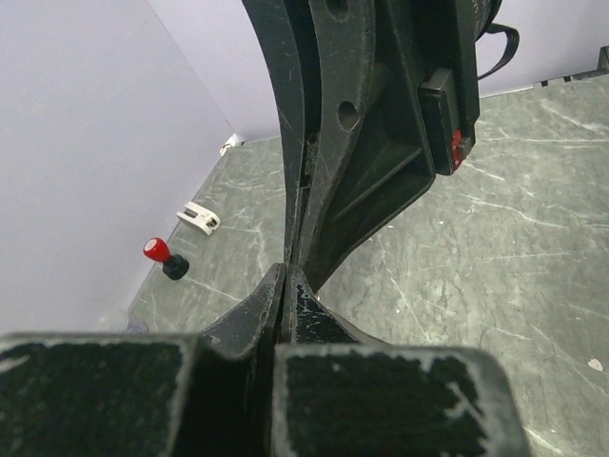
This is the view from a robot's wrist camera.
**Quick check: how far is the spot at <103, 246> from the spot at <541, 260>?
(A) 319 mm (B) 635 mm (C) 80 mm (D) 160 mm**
(B) 635 mm

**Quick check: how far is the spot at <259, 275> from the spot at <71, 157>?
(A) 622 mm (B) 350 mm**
(B) 350 mm

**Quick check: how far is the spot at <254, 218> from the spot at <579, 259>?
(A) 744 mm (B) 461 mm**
(B) 461 mm

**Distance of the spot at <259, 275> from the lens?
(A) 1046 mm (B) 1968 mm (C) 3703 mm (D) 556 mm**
(D) 556 mm

